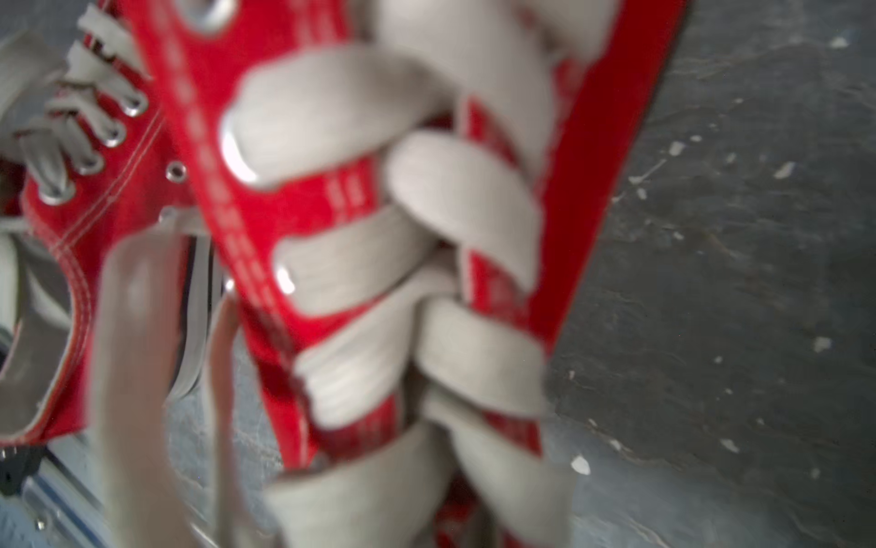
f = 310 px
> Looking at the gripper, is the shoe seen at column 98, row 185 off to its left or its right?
left
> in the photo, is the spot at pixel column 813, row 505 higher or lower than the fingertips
lower
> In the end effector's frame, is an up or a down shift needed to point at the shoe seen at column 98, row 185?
up
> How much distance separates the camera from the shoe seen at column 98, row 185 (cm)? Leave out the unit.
12.3
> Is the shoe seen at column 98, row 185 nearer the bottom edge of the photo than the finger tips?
no
